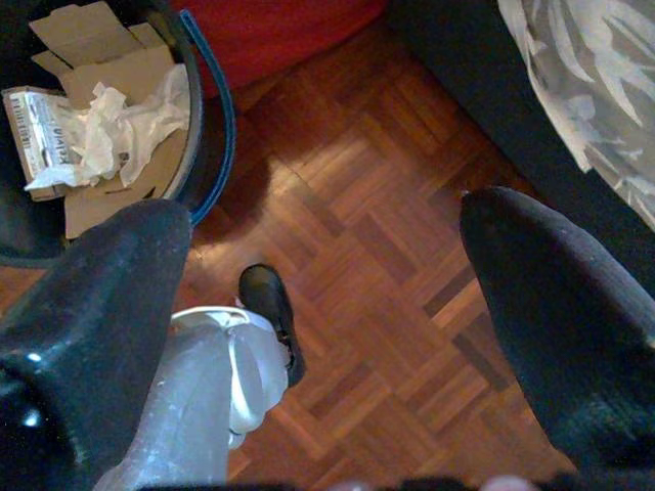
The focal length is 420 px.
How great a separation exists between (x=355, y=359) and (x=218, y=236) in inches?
11.91

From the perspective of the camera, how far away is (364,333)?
683 mm

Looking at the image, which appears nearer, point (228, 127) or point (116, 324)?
point (116, 324)

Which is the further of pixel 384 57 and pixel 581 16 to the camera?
pixel 384 57

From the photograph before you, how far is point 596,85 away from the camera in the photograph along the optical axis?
1.371 ft

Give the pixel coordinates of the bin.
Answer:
(210,114)

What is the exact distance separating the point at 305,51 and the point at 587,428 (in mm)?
648

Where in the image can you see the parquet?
(380, 256)

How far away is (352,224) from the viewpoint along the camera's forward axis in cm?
67.4

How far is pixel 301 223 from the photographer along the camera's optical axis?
67.0 cm

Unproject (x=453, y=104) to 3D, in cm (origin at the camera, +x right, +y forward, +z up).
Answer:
(20.8, 66.8, 22.5)

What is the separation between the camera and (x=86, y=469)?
6.3cm

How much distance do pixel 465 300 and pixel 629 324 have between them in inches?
26.22

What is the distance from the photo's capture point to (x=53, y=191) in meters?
0.497

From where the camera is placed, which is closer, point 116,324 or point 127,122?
point 116,324

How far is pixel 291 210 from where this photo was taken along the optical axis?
2.191ft

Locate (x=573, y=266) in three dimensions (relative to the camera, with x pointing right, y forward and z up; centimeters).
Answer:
(4.0, 6.6, -0.4)

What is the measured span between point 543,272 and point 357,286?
0.614 m

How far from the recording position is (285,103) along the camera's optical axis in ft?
2.154
